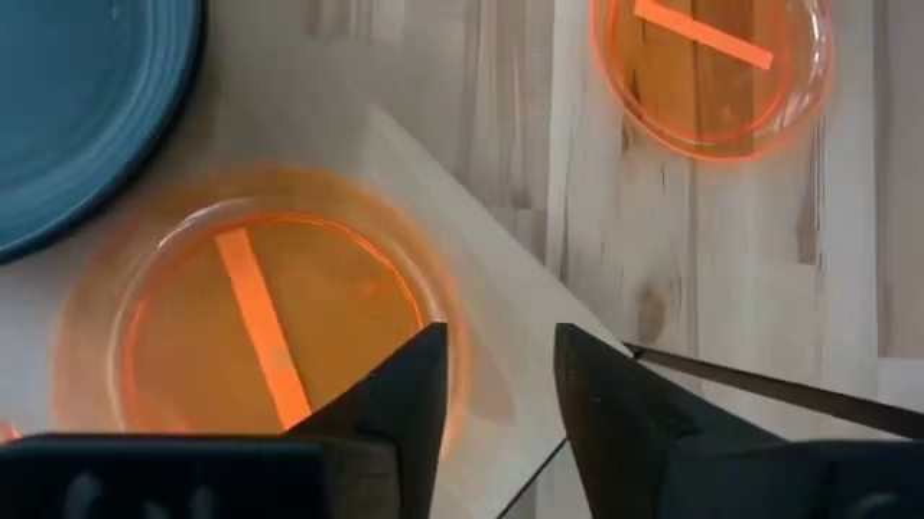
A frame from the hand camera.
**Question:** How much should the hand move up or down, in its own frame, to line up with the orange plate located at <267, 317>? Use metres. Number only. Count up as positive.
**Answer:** -0.032

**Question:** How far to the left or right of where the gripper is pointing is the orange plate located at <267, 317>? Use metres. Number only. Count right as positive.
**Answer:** -0.092

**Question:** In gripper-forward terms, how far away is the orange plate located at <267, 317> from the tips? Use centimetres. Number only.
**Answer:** 7.7

